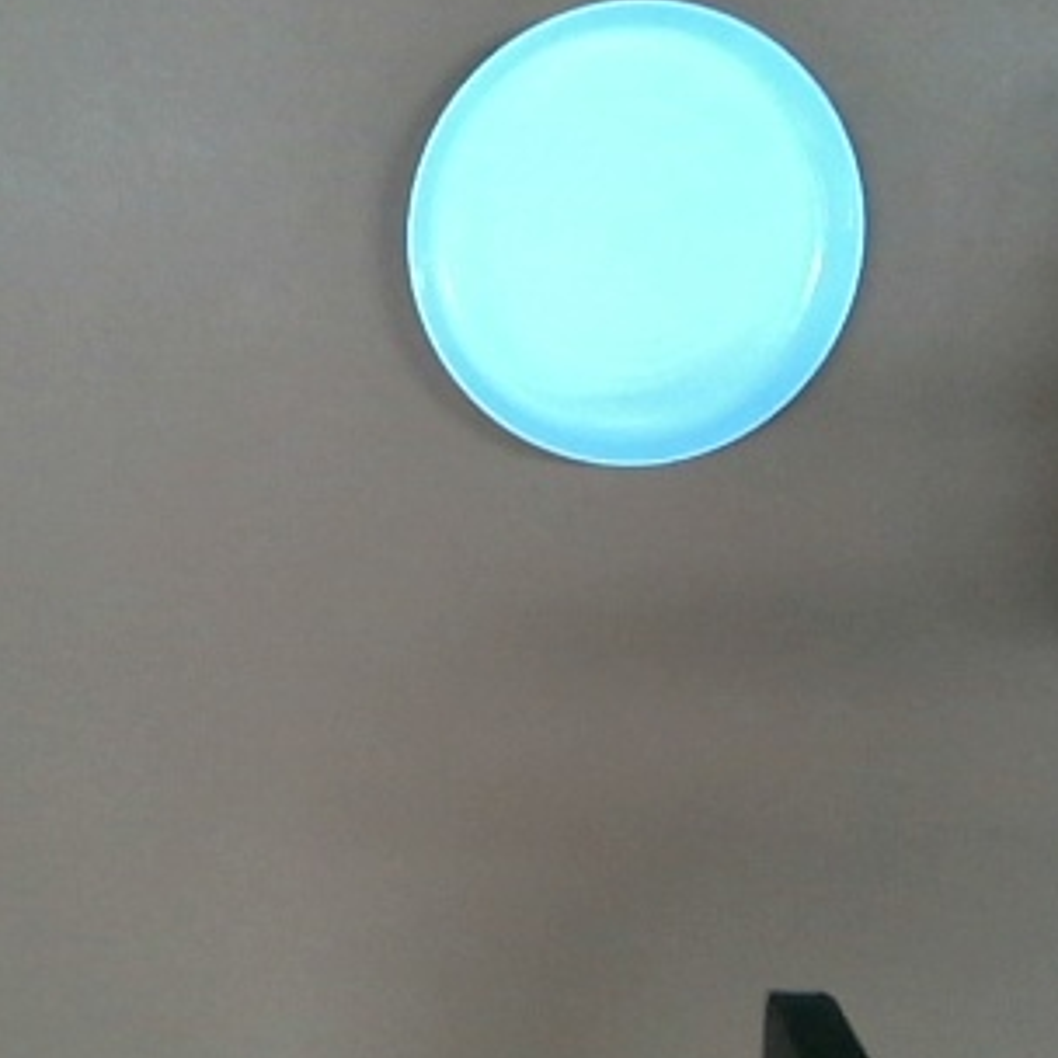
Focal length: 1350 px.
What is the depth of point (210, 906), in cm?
63.5
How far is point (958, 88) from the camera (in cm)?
55.3
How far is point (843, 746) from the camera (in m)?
0.617
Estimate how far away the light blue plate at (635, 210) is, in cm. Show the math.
Actual span ≈ 18.5 cm
Edge pixels: (635, 1), (635, 464)
Span in the image = 464 - 1 = 463 px
Distance = focal length × actual span / span in the image = 1350 × 18.5 / 463 = 53.9 cm
